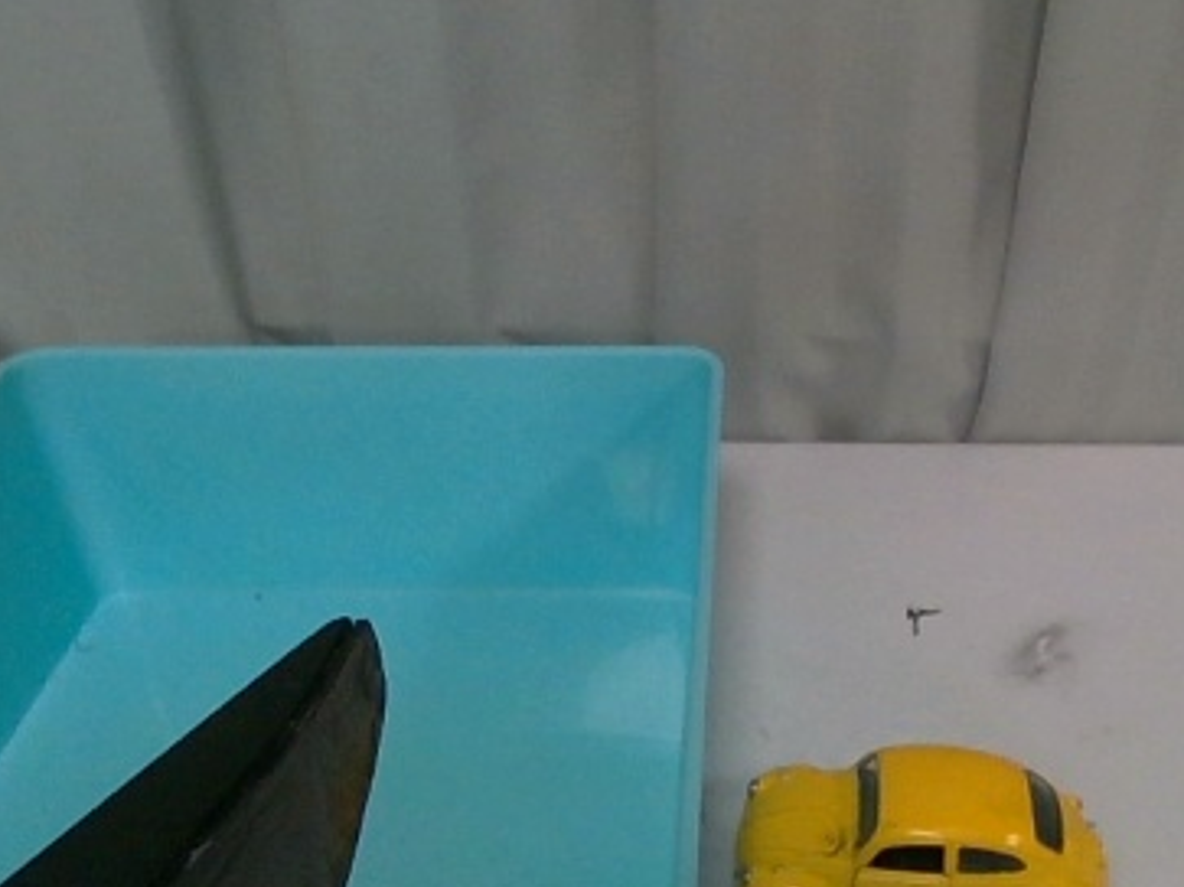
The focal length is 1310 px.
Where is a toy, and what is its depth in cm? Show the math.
Pixel: (934, 839)
Endpoints: (740, 837), (1105, 852)
Apparent span = √((1105 - 740)² + (852 - 837)²) = 365 px
Real span ≈ 10.3 cm
Depth = focal length · real span / apparent span = 1310 · 10.3 / 365 = 37.0 cm
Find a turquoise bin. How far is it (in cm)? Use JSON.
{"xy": [122, 529], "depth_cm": 47.3}
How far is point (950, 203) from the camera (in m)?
0.491
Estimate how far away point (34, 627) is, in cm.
43.8
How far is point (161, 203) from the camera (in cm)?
47.9
